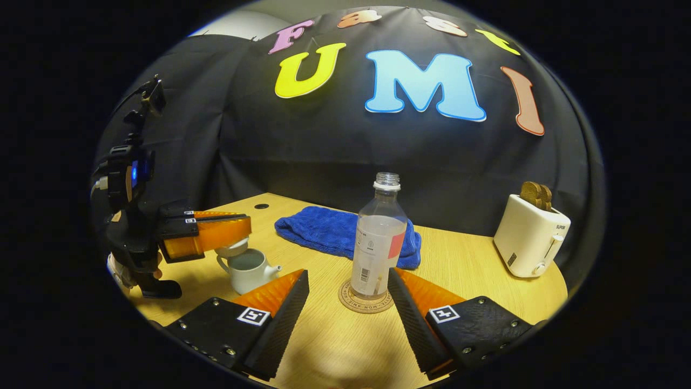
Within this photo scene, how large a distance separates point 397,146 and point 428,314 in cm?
44.2

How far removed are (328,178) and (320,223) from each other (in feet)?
0.693

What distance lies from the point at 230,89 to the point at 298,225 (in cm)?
91.9

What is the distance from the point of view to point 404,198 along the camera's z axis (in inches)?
18.30

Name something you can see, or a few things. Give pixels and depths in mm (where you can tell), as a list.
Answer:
- clear water bottle (380, 243)
- blue towel (334, 232): 344 mm
- round coaster (366, 306): 182 mm
- white toaster (532, 237)
- white teapot lid (232, 248): 154 mm
- wooden table (464, 265): 265 mm

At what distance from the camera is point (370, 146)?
1.505 ft

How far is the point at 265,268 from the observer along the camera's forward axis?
179 mm

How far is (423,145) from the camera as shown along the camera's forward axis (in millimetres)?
402

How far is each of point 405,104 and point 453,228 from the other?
0.421 meters

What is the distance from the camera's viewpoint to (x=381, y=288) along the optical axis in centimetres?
18.4

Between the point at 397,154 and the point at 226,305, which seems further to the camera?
the point at 397,154

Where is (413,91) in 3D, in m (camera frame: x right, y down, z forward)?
(0.189, -0.342, 0.365)

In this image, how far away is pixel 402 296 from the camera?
0.097 m

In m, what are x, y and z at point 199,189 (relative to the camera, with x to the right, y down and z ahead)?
(-0.767, -0.056, 0.654)

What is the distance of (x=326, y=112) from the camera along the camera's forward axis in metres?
0.475

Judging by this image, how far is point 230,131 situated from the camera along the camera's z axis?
643 millimetres

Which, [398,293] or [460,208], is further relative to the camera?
[460,208]

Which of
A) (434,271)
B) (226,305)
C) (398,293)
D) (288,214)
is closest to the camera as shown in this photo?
(226,305)
